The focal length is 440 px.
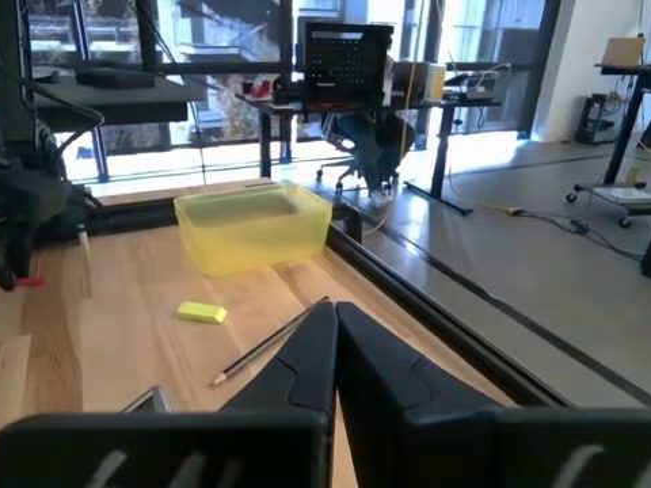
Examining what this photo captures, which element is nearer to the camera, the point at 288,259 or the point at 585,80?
the point at 288,259

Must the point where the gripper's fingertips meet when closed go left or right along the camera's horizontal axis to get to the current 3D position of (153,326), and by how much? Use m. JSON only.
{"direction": "left", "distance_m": 0.176}

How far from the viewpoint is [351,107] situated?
2.372 metres

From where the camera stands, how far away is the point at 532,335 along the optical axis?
6.284 ft

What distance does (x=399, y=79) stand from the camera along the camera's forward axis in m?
2.607

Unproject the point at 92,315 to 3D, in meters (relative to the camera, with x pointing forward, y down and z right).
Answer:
(0.441, 0.074, -0.242)

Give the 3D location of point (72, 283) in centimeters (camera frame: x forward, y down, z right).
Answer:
(49.3, 4.7, -29.5)

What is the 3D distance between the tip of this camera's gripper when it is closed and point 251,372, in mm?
295

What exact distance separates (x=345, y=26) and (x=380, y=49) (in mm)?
235

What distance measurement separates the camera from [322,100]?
89.86 inches

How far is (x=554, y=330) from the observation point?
1955mm

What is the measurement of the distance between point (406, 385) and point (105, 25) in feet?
12.139

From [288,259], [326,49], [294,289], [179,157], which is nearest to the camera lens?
[294,289]

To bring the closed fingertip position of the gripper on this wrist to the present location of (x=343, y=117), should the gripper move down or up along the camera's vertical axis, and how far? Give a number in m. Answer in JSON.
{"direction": "up", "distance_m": 0.966}

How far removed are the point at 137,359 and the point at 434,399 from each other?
380 millimetres

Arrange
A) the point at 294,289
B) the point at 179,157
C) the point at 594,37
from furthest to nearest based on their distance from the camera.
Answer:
the point at 594,37
the point at 179,157
the point at 294,289

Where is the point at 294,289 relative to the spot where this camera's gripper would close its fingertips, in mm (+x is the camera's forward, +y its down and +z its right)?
(402, 34, -40)

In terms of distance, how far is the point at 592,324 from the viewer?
2017mm

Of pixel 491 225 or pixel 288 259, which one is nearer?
pixel 288 259

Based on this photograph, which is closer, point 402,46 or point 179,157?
point 179,157

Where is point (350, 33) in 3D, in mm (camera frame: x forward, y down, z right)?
(2211, -1058, 122)

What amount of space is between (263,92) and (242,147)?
4.092 feet

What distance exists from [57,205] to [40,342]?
142 millimetres

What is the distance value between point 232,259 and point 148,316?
122mm

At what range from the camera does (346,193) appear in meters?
3.483

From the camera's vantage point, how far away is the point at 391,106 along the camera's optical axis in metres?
2.527

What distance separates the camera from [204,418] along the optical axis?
0.116 ft
